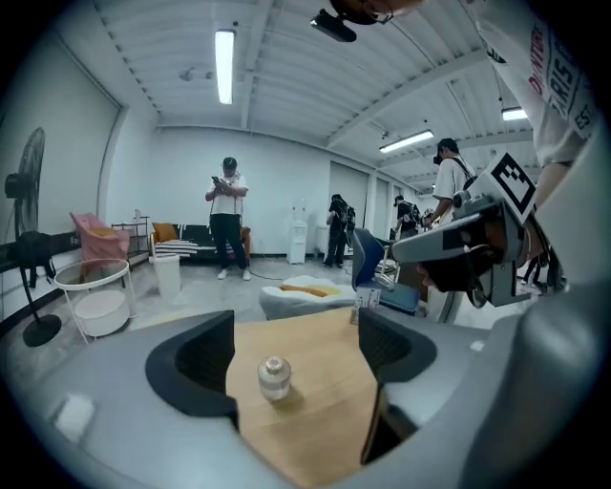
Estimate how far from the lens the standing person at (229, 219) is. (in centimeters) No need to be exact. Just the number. 174
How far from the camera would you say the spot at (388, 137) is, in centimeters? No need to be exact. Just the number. 218
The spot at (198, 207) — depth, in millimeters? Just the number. 2525
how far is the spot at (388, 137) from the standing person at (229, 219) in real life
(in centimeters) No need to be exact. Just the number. 315
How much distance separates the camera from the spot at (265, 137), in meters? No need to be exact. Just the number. 2.82
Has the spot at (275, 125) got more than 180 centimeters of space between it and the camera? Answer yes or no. yes
